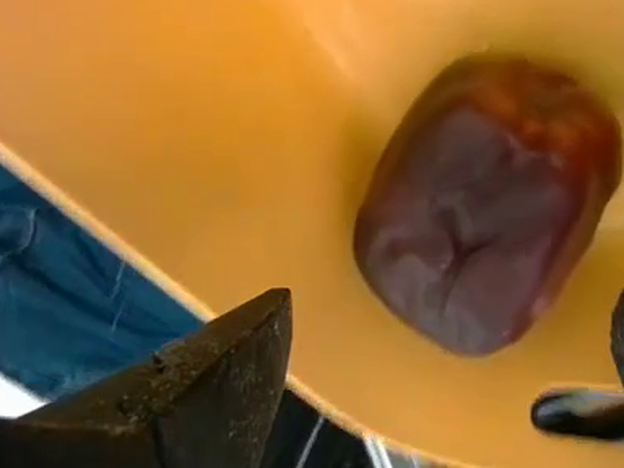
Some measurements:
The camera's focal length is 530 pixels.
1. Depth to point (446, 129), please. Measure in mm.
122 millimetres
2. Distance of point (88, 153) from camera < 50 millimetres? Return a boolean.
false
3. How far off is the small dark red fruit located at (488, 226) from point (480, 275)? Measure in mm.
14 millimetres
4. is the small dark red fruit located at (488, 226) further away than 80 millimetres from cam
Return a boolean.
true
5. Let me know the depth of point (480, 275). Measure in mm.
131 millimetres
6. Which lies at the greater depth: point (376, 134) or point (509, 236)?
point (376, 134)
